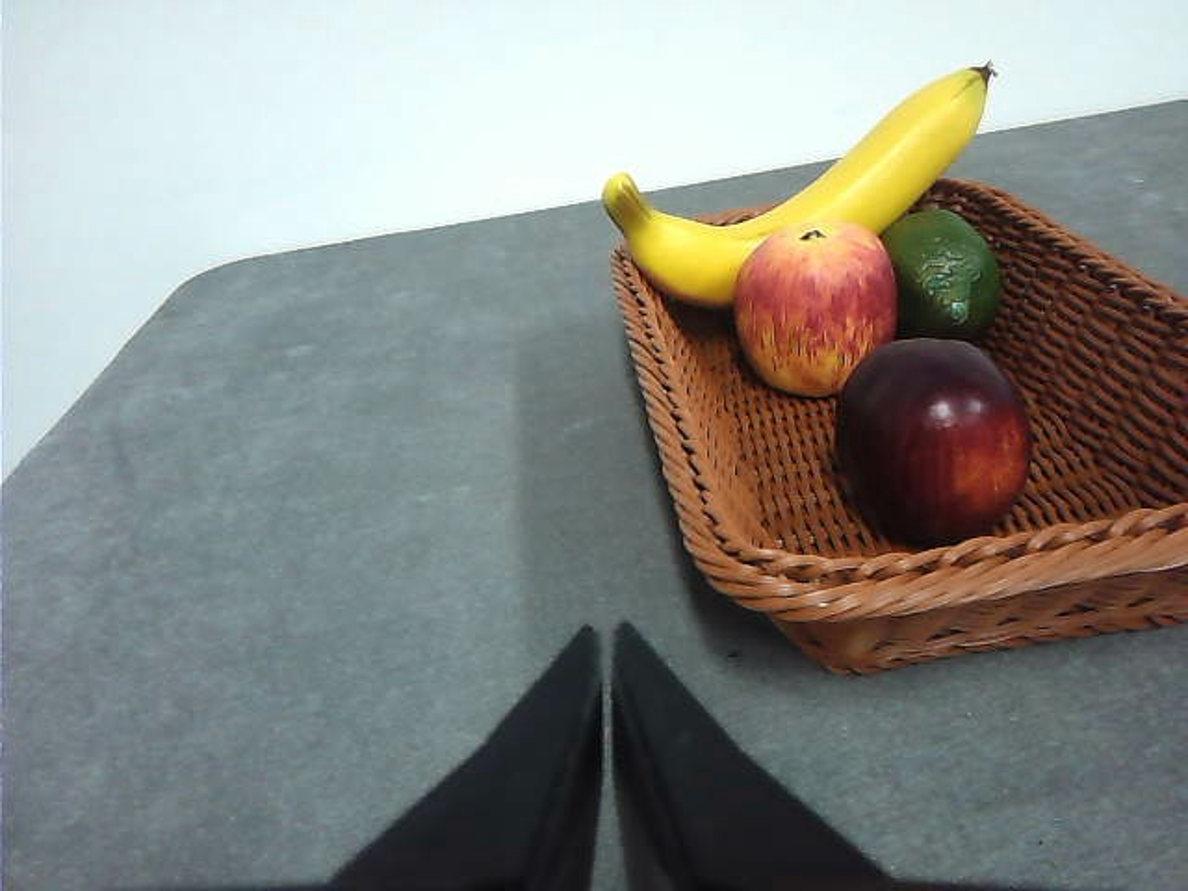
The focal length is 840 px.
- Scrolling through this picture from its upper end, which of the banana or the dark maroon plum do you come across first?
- the banana
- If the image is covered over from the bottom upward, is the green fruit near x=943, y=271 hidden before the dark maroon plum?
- no
